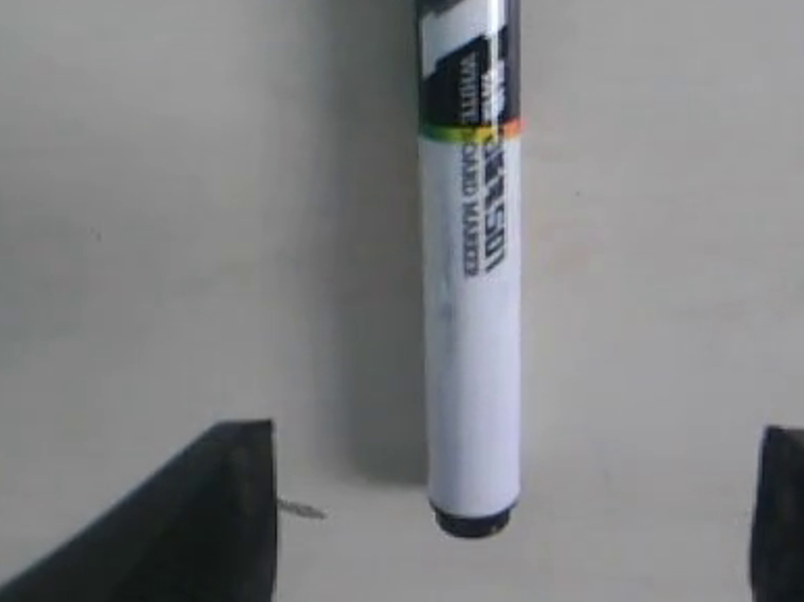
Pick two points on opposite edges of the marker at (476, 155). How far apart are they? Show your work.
Real size ≈ 1.4 cm
Edge pixels: (419, 157), (519, 155)
Size in pixels = sqrt((519 - 419)^2 + (157 - 155)^2) = 100 px
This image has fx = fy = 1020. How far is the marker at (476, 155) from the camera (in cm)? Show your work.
Distance = focal length * real size / size in pixels = 1020 * 1.4 / 100 = 14.3 cm
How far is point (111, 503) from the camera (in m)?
0.180
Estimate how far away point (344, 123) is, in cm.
15.7
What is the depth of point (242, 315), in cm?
16.8
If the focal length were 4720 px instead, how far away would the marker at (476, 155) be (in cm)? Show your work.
Distance = focal length * real size / size in pixels = 4720 * 1.4 / 100 = 66.1 cm
